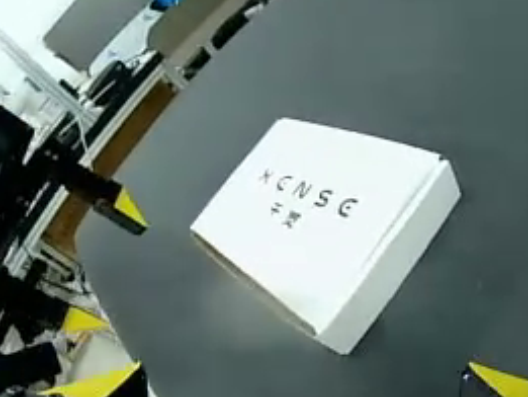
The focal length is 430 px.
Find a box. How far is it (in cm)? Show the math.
Location: (324, 227)
Edge pixels: (267, 293), (386, 140)
Size in pixels = √((386 − 267)² + (293 − 140)²) = 194 px
True size ≈ 13.5 cm
Distance from the camera = focal length × true size / size in pixels = 430 × 13.5 / 194 = 29.9 cm
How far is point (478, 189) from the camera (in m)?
0.281
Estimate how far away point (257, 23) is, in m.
0.782
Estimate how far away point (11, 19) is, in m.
2.426
